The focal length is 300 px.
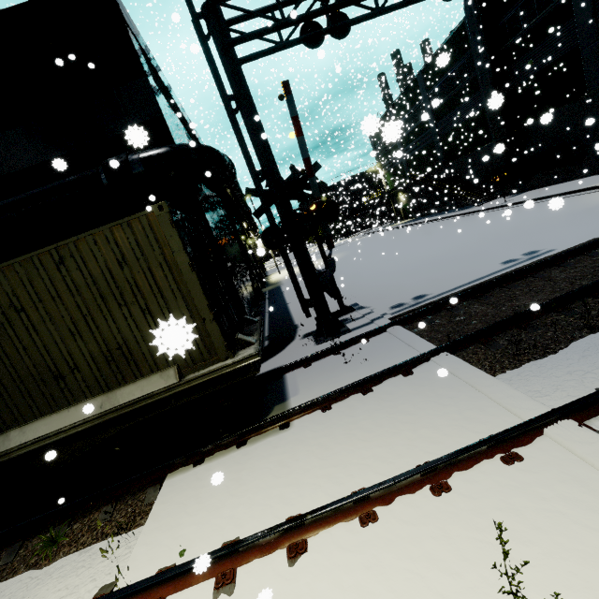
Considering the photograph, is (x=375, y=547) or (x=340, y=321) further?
(x=340, y=321)

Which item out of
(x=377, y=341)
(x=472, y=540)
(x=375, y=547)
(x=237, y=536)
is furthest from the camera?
(x=377, y=341)

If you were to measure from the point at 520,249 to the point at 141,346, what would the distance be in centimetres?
1257

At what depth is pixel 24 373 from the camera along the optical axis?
4.72m

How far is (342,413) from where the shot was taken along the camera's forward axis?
4914mm

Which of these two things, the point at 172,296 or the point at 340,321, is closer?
the point at 172,296

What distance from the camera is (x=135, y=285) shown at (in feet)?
15.3

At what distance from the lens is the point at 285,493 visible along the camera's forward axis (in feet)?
12.3

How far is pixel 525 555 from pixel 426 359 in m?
3.34

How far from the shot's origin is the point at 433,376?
16.3ft

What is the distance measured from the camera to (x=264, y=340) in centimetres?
1088

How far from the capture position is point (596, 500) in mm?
2494

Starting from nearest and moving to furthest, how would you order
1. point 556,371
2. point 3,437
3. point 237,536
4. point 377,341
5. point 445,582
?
point 445,582
point 237,536
point 556,371
point 3,437
point 377,341

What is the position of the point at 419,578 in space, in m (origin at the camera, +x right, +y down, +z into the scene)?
(0.97, 2.25, 2.42)

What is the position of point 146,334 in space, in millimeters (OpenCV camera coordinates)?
(-2465, 565, 4824)

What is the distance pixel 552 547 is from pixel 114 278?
578 centimetres

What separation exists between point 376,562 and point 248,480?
6.96ft

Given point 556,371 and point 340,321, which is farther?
point 340,321

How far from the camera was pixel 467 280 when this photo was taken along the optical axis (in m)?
9.85

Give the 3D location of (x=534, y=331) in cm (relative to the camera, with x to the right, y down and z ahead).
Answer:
(418, 57, 532)

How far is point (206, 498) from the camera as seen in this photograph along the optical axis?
418 cm

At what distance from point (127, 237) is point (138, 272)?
55 cm

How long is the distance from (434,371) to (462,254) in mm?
10378
